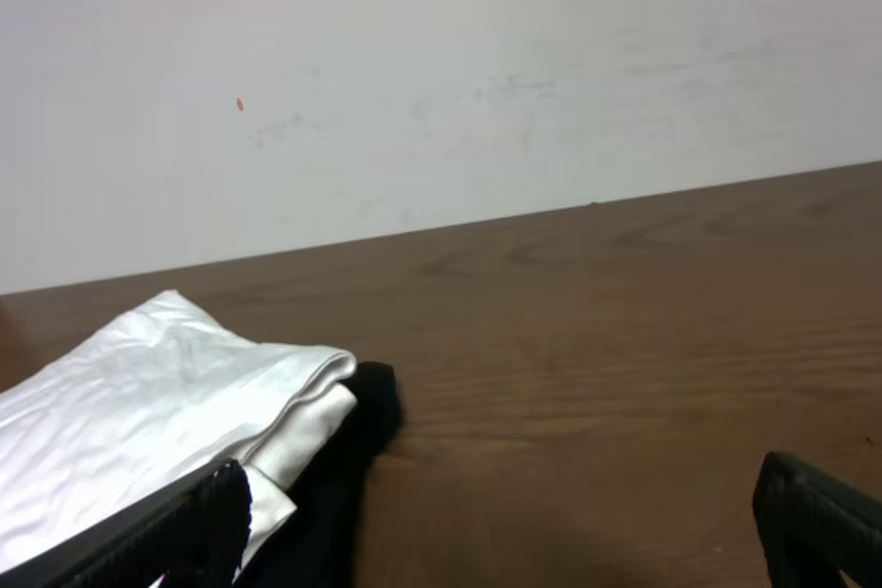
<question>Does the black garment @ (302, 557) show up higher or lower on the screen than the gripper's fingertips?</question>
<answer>lower</answer>
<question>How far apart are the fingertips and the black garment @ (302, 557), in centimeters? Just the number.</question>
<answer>17.9</answer>
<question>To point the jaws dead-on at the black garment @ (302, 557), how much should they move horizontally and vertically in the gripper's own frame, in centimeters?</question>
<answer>left by 8.2 and down by 13.4</answer>
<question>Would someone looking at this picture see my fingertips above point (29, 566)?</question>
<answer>yes</answer>
